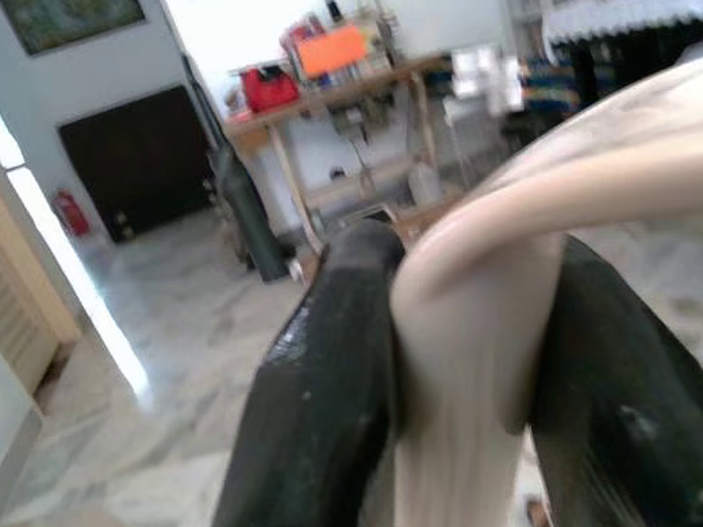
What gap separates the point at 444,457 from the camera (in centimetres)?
8.3

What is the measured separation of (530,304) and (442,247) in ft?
0.046

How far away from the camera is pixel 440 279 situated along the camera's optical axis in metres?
0.062

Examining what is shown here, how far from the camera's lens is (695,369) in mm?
63

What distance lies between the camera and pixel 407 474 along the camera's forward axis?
8.7 cm

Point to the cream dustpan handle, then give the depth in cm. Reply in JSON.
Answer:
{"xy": [484, 324], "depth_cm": 6.5}

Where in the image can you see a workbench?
[335, 93]

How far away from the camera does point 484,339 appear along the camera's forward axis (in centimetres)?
6.7

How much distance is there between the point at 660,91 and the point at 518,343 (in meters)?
0.035

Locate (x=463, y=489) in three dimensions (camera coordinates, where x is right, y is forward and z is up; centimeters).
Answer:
(1.8, 8.9, -3.6)

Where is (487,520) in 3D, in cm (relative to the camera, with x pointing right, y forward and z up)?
(2.4, 9.6, -4.5)

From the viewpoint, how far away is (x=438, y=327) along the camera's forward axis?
0.066 m

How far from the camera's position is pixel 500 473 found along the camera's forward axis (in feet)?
0.291

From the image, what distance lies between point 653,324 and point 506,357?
0.065ft

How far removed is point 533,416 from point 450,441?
0.012 meters

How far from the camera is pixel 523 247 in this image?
2.37 inches
